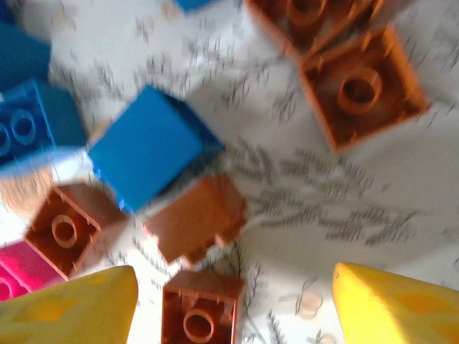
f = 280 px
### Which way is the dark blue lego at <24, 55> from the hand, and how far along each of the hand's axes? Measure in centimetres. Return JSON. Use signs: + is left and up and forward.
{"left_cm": 10.1, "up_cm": 6.6, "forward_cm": 7.8}

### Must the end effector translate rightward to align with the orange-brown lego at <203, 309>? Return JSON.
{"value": false}

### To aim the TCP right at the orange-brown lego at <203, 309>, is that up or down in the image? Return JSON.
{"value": "down"}

